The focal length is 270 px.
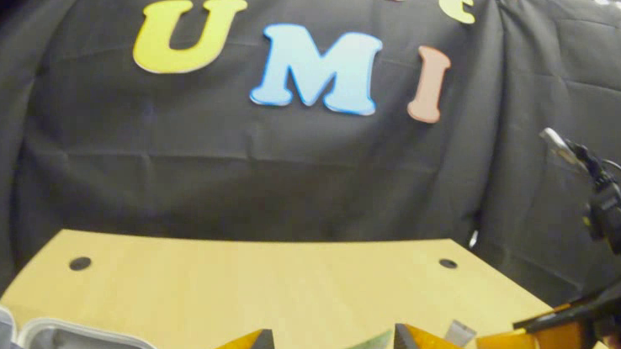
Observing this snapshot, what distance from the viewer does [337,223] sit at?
855 mm

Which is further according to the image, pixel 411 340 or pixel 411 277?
pixel 411 277

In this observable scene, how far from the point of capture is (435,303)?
0.44 meters

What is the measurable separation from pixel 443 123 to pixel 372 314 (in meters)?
0.74

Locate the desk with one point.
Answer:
(232,279)

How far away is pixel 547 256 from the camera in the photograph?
2.135ft

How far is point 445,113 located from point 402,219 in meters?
0.45

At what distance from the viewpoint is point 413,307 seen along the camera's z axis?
433 millimetres

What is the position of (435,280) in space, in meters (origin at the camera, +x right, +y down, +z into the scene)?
(0.287, 0.271, 0.524)

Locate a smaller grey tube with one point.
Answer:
[458, 333]

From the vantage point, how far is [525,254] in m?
0.71

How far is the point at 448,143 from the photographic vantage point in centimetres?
84.4

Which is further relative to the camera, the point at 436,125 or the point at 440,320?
the point at 436,125

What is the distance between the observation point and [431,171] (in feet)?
2.79

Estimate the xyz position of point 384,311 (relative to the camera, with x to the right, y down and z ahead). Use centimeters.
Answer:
(13.6, 28.6, 42.4)

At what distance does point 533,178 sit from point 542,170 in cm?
5.2

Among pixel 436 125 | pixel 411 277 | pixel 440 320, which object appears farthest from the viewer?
pixel 436 125

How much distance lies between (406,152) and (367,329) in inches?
25.16

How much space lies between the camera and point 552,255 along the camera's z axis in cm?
63.9
